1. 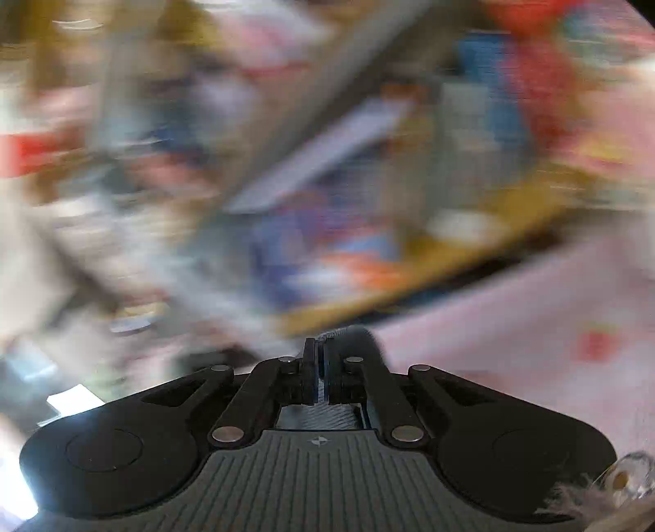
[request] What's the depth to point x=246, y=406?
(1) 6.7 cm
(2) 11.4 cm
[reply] 1
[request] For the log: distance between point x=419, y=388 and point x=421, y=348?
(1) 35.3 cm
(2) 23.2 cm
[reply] 2
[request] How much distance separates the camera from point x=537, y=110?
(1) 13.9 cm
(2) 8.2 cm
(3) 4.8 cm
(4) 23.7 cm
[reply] 4
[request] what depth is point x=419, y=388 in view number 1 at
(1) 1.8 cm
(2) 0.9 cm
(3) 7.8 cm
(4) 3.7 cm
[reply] 3
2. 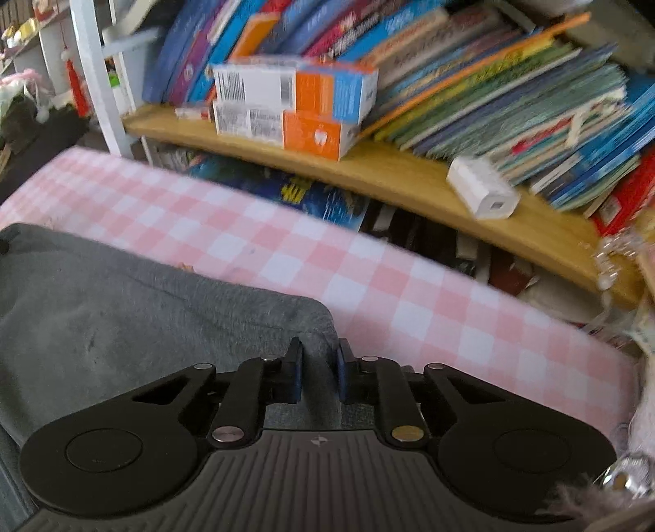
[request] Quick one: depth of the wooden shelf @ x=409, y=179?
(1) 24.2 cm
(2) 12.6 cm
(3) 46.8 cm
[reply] 1
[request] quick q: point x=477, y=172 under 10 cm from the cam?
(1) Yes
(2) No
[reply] 2
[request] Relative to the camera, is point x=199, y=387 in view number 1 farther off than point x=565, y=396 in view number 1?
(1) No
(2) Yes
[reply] 1
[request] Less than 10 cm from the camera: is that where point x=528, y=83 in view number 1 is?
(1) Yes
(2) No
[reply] 2
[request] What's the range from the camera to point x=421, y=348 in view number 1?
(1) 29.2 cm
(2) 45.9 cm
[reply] 1
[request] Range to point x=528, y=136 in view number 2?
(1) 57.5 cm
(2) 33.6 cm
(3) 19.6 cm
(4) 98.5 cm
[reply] 3
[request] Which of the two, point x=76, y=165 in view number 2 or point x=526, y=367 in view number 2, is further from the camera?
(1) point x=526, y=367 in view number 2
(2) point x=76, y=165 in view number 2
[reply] 2
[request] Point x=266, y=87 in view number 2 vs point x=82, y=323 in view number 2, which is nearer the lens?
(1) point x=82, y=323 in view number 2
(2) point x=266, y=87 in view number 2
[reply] 1
